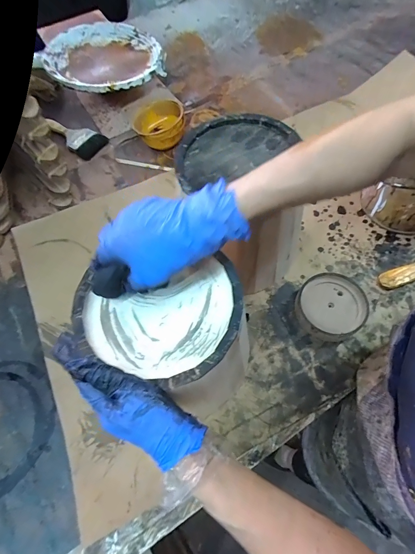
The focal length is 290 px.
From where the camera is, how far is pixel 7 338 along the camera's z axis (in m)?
0.494

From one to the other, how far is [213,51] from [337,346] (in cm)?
87.6

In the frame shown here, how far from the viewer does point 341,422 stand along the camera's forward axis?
1.469 ft

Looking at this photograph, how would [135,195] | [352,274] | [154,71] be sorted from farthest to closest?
[154,71] > [135,195] > [352,274]

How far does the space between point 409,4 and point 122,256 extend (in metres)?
1.214

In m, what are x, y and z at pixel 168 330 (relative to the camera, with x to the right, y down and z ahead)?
(-0.040, 0.055, 0.304)

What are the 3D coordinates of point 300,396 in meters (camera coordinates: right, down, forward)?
(0.142, 0.181, 0.445)

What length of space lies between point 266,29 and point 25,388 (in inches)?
43.62

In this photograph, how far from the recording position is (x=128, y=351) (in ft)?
0.963

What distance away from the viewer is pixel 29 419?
1.437 ft

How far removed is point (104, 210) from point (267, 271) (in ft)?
1.179

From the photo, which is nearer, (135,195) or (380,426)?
(380,426)

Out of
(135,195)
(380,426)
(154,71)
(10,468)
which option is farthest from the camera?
(154,71)

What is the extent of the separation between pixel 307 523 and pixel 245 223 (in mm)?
247

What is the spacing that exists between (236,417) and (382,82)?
78.8 centimetres

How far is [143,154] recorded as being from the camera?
2.235 feet

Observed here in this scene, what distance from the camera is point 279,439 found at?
42.3 centimetres

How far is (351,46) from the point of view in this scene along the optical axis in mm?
810

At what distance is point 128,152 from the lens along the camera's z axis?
2.253ft

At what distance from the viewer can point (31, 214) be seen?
613mm

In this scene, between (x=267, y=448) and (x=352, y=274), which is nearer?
(x=267, y=448)

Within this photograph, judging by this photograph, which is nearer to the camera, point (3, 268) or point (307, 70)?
point (3, 268)

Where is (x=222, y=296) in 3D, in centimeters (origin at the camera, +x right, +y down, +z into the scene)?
(1.7, 2.1, 31.6)
